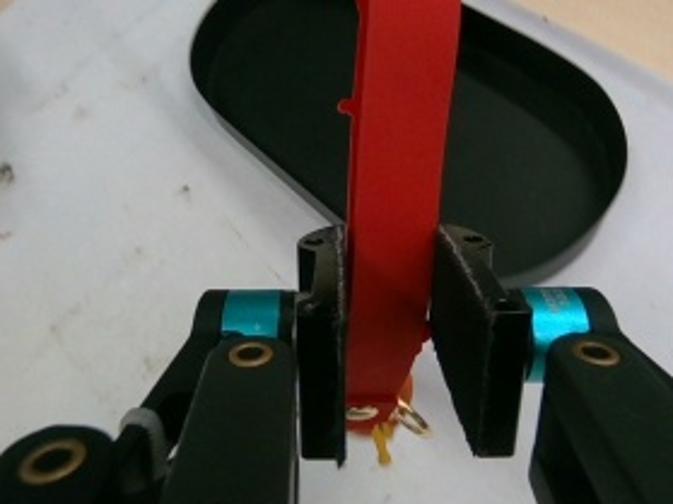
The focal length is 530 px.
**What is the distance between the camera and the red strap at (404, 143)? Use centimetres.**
8.7 cm

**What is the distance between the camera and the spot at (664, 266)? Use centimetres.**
26.4 cm

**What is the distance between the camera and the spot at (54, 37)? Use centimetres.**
44.5 cm

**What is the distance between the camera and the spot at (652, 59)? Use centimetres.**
33.5 cm

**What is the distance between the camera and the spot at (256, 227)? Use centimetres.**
32.0 cm

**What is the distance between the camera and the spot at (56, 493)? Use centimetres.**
4.9 cm

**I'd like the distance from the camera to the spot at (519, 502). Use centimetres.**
23.3 cm

